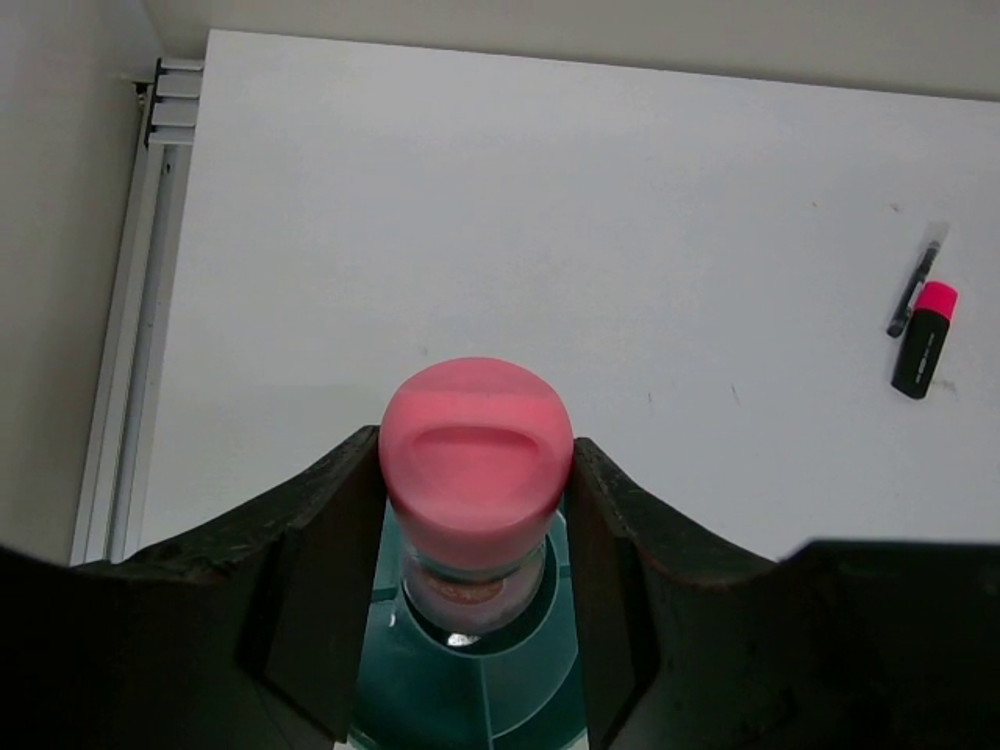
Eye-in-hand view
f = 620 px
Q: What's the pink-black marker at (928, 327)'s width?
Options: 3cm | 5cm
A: 3cm
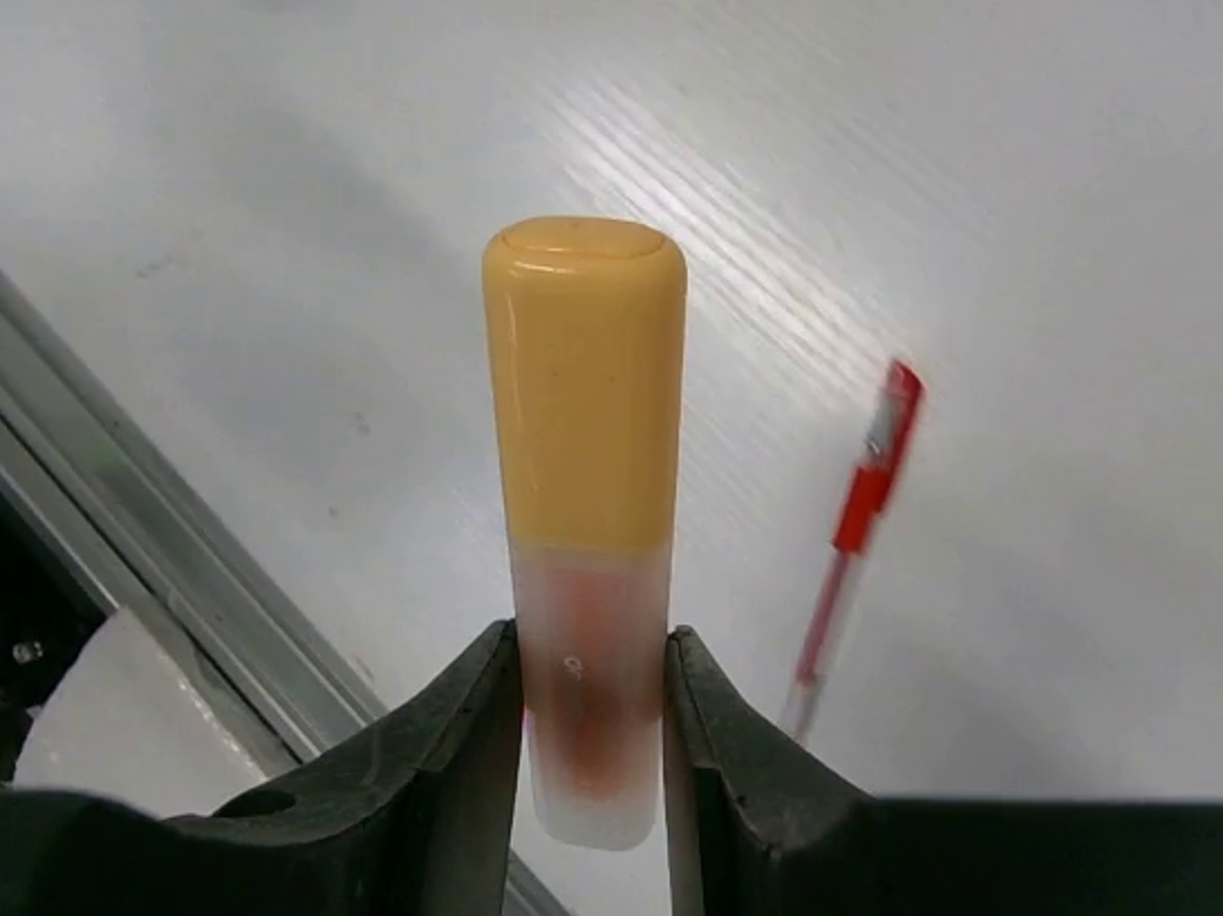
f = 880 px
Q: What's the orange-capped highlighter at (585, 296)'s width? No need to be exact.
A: 2cm.
